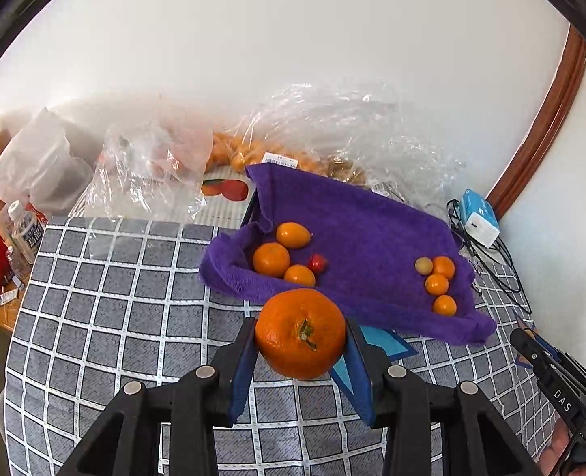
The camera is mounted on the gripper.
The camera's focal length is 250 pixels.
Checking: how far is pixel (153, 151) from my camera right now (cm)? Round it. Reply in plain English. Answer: The distance from the camera to pixel (153, 151) is 29 cm.
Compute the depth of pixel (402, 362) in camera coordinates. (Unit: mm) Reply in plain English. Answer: The estimated depth of pixel (402, 362) from the camera is 237 mm.
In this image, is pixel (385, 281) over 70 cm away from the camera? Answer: no
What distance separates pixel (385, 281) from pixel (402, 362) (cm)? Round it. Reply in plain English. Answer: Straight-line distance, pixel (385, 281) to pixel (402, 362): 11 cm.
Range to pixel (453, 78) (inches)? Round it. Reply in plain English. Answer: The distance from the camera to pixel (453, 78) is 14 in.
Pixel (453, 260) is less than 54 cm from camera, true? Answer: yes
